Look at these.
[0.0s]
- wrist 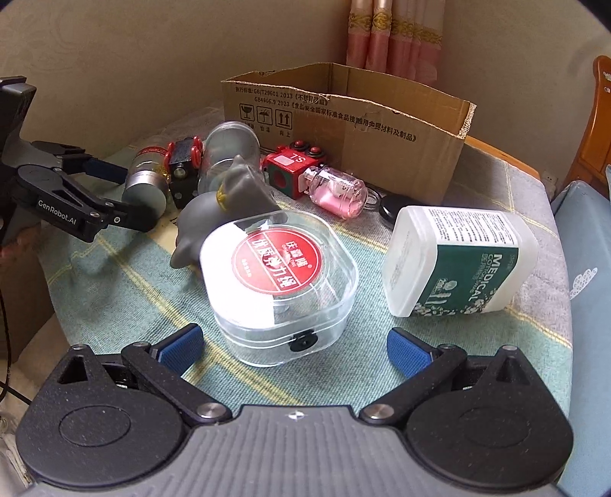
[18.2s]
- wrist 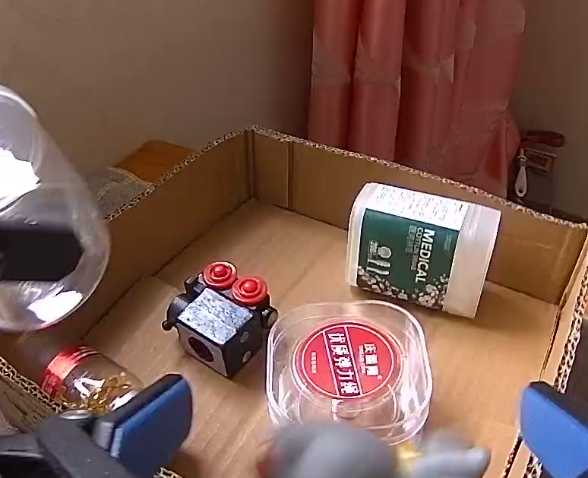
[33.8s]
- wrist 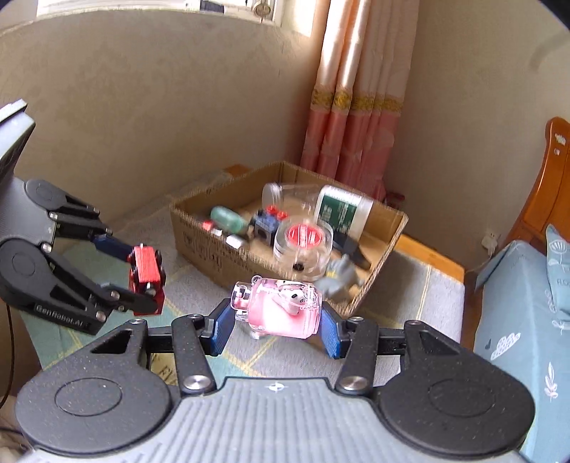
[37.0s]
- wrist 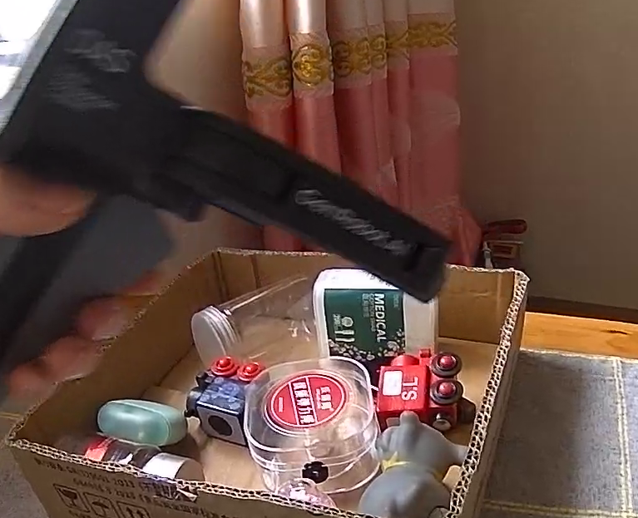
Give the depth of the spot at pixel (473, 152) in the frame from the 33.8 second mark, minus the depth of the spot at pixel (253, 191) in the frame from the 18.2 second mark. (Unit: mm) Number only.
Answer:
512
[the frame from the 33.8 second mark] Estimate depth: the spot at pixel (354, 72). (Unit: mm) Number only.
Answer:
569
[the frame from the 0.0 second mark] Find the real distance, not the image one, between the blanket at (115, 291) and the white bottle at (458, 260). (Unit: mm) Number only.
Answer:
215
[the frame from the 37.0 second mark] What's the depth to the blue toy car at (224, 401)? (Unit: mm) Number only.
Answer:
374
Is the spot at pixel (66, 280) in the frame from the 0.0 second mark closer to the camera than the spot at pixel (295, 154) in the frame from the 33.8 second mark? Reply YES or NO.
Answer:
YES.
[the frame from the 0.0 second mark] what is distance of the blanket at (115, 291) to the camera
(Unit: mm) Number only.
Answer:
173
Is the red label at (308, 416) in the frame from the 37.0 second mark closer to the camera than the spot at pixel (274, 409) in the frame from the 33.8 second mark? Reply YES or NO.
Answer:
NO.
